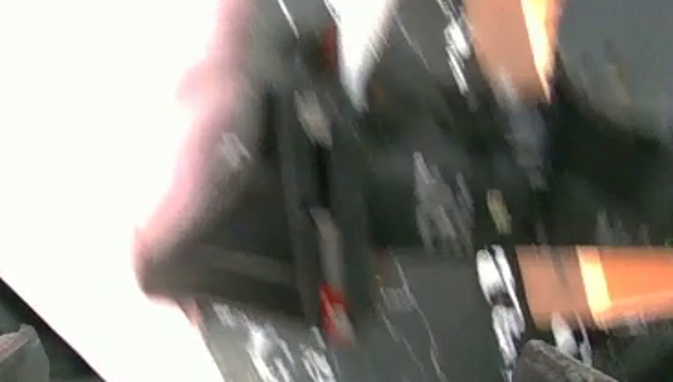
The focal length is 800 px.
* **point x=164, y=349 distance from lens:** 0.318m
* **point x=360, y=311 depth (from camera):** 0.271m
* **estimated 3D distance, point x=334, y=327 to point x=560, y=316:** 0.189m
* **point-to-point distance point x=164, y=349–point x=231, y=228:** 0.067m
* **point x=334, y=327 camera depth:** 0.278m
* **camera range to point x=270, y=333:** 0.358m
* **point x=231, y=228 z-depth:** 0.289m
